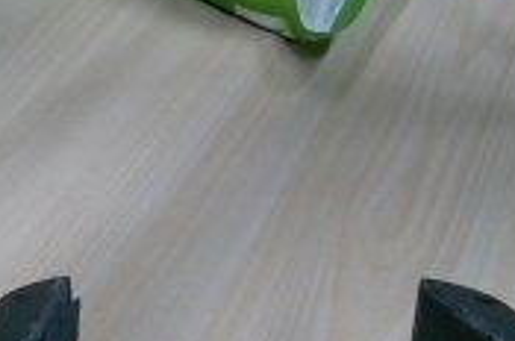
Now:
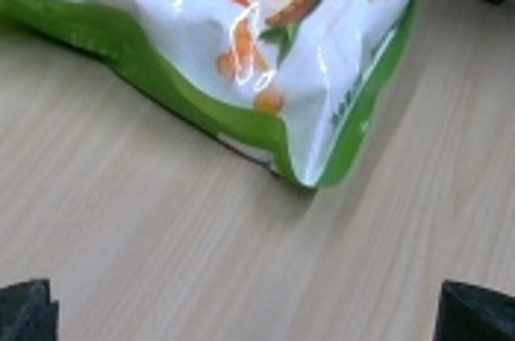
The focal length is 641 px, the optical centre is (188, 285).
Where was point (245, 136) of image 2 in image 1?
[259, 4]
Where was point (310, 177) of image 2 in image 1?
[321, 29]
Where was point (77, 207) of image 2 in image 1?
[107, 68]
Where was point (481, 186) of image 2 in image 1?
[485, 50]
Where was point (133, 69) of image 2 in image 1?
out of view
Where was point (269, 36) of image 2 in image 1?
out of view
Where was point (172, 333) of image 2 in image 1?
[193, 160]
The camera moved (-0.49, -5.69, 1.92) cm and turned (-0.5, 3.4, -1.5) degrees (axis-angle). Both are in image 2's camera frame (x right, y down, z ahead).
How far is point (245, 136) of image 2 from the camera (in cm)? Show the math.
In image 1: (259, 4)
Lens distortion: small
Corrected for the turn = (259, 4) rotated by (0.5, -3.4, 1.5) degrees = (228, 0)
Shift in y = 0 − 136 = -136 px
Pixels from centre = 0 − 285 = -285 px
Depth = (focal length × move down − pixels from centre × move ahead) / shift = (641 × (-5.69) − (-285) × 1.92) / (-136) = (-3647.29 − (-547.2)) / (-136) = -3100.09 / (-136) = 22.8 cm
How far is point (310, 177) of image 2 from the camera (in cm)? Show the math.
In image 1: (321, 29)
Lens distortion: small
Corrected for the turn = (321, 29) rotated by (0.5, -3.4, 1.5) degrees = (289, 28)
Shift in y = 28 − 177 = -149 px
Pixels from centre = 28 − 285 = -257 px
Depth = (focal length × move down − pixels from centre × move ahead) / shift = (641 × (-5.69) − (-257) × 1.92) / (-149) = (-3647.29 − (-493.44)) / (-149) = -3153.85 / (-149) = 21.2 cm
